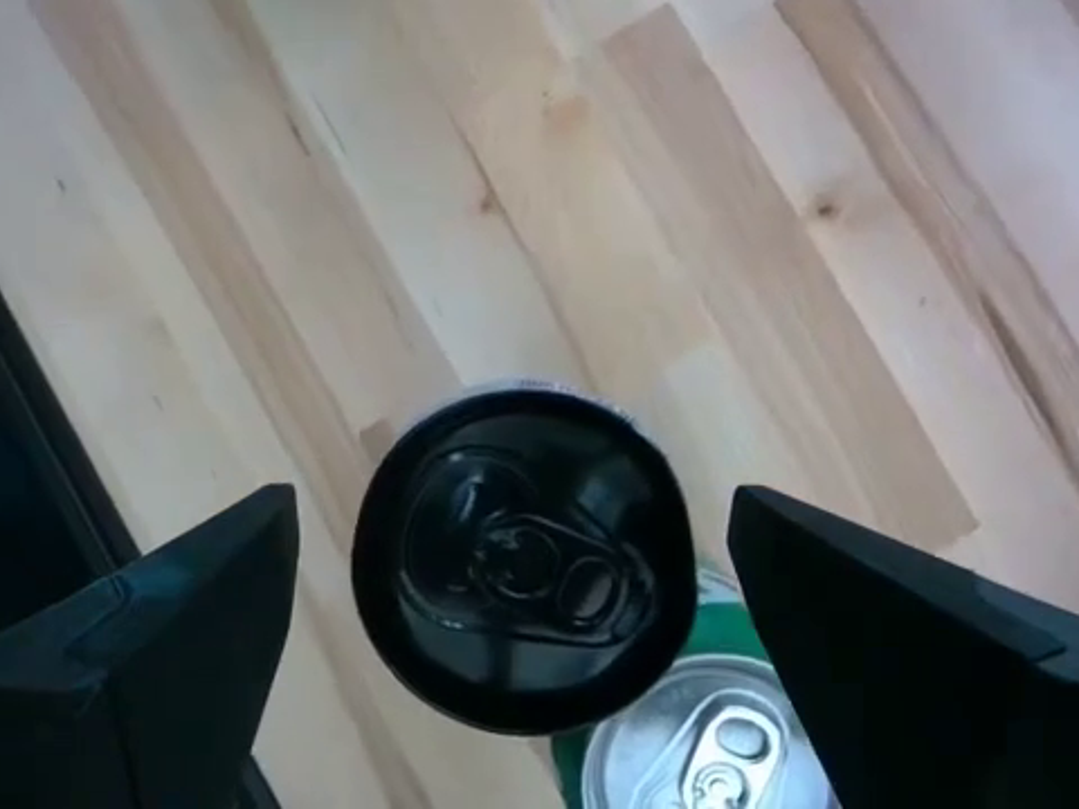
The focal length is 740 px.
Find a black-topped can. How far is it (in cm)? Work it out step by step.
Position in the image: (524, 558)
Opposite edges: (524, 392), (524, 733)
Apparent span = 733 - 392 = 341 px
Real span ≈ 5.7 cm
Distance = focal length × real span / apparent span = 740 × 5.7 / 341 = 12.4 cm
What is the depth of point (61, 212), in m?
0.285
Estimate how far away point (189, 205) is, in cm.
28.1
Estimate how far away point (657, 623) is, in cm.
12.1
